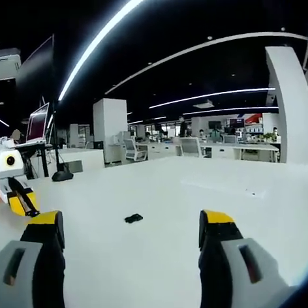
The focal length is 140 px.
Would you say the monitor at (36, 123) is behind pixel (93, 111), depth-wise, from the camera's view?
no
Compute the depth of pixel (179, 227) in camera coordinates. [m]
It's 0.22 m away.
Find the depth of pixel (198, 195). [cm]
Maybe 35 cm.
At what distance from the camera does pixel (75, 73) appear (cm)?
Close to 251 cm.
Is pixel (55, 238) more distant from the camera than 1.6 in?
yes
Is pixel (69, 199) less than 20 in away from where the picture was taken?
yes
